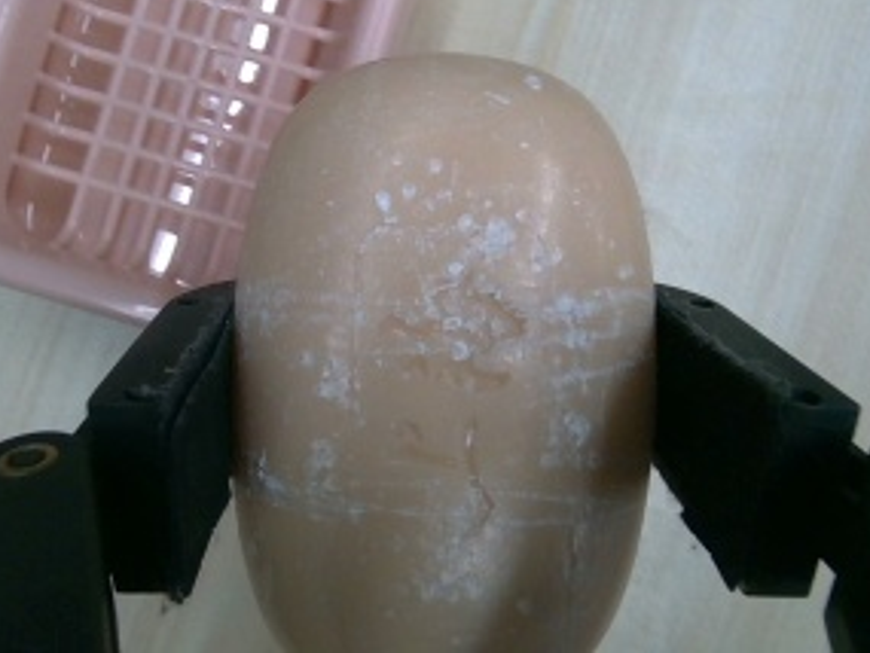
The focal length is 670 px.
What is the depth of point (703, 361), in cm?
8.0
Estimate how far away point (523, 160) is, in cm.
7.8
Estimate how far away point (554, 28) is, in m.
0.172
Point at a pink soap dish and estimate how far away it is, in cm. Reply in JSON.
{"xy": [166, 28], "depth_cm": 15.8}
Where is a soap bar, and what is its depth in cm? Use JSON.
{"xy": [444, 294], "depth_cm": 7.6}
